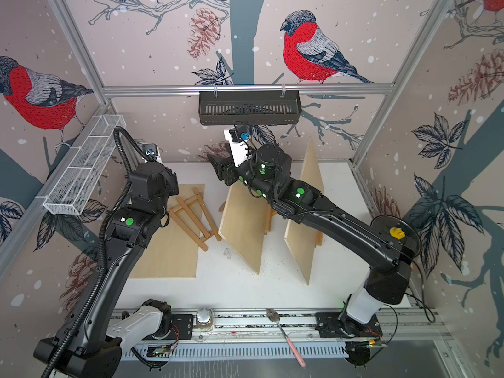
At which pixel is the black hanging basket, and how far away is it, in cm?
(214, 109), 94.9 cm
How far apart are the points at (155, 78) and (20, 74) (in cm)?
41.9
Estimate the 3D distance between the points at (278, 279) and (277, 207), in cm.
47.8
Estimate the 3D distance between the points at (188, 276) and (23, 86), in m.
0.768
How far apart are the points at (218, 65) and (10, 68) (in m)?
0.627
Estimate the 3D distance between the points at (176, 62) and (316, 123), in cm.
68.0
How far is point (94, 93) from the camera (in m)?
0.923
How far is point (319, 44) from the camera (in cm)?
84.7
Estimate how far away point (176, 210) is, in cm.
99.4
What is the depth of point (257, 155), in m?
0.468
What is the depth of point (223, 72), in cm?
92.1
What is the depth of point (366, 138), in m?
1.135
